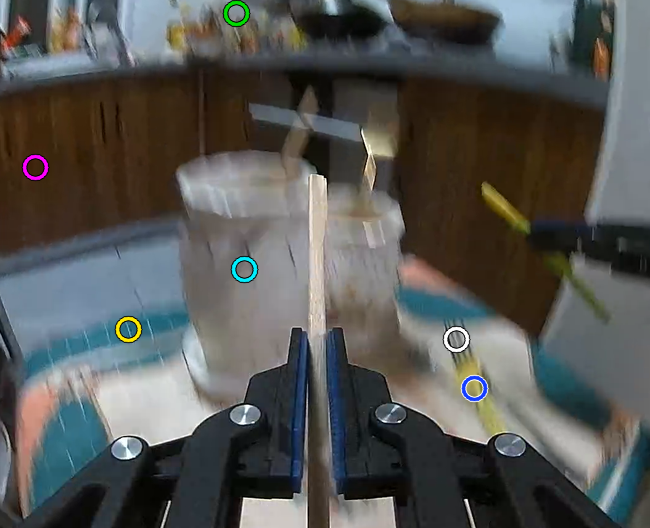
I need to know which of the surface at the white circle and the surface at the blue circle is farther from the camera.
Ranking the surface at the white circle and the surface at the blue circle by depth, the farther comes out as the surface at the white circle.
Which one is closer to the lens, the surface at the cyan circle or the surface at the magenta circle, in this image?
Between the surface at the cyan circle and the surface at the magenta circle, the one more in the foreground is the surface at the cyan circle.
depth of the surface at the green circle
Relative to the camera, the surface at the green circle sits at a depth of 1.577 m.
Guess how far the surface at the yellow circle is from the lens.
Measured from the camera, the surface at the yellow circle is 0.290 m away.
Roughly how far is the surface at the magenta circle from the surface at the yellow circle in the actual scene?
The straight-line distance between the surface at the magenta circle and the surface at the yellow circle is 1.313 m.
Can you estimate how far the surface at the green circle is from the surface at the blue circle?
The real-world distance between the surface at the blue circle and the surface at the green circle is approximately 1.960 m.
